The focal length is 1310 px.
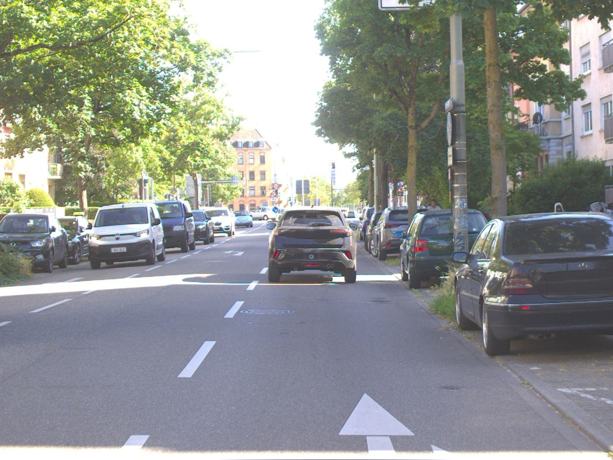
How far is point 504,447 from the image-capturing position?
847 cm

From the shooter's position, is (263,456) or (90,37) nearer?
(263,456)

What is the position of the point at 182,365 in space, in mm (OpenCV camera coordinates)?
(-1175, 1274, 12453)

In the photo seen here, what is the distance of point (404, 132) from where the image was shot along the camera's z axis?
44454mm

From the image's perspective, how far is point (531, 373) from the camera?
11814mm

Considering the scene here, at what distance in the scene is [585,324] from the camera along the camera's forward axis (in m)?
12.2

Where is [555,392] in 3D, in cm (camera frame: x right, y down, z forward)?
(202, 131, 1063)

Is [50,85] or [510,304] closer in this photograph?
[510,304]

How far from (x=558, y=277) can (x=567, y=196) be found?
42633mm

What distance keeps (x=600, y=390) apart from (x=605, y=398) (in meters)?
0.41

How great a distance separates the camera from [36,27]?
30.2 meters

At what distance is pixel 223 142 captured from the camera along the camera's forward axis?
260ft

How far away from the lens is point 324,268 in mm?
26132

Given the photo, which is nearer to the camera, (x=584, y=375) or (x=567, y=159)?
(x=584, y=375)

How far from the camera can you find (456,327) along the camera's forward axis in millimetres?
16261

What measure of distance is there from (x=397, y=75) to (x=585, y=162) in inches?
822

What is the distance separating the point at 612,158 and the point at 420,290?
36426 mm

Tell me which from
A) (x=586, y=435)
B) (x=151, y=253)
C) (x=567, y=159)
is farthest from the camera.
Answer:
(x=567, y=159)

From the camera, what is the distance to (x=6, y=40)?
101ft

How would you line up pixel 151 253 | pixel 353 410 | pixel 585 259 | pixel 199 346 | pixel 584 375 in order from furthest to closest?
1. pixel 151 253
2. pixel 199 346
3. pixel 585 259
4. pixel 584 375
5. pixel 353 410

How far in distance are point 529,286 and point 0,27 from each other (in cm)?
2349

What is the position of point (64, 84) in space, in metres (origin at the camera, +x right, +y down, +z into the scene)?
(-5.87, -3.49, 31.87)

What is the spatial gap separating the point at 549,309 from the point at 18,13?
20.2 meters
